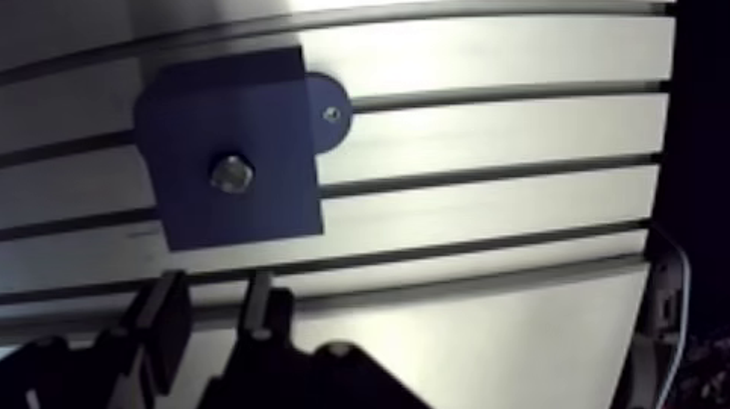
> What distance separates the surface at [238, 279] from the surface at [93, 214]? [cm] Reply in plain English.
Around 10.1 centimetres.
> So how far away from us is the surface at [6, 112] in this picture? [cm] Reply in plain English.
28.6 centimetres.
> depth from camera for the surface at [93, 214]
[cm] Reply in plain English.
Maybe 32.7 centimetres.
> Which is nearer in depth, the surface at [282, 184] or the surface at [677, 390]? Reply in plain English.
The surface at [282, 184] sits closer.
